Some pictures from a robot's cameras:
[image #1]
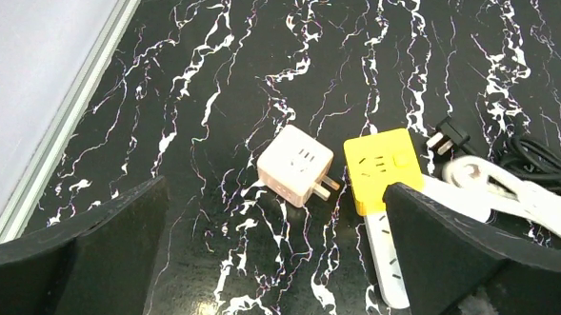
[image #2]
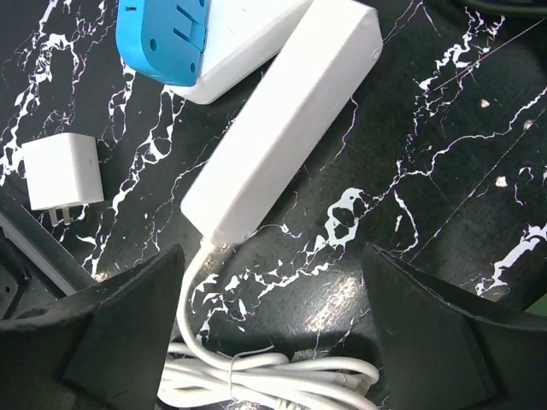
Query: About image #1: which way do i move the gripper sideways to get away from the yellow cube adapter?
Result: Left.
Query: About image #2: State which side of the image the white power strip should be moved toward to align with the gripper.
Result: Left.
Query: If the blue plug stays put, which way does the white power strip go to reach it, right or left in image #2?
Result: Left.
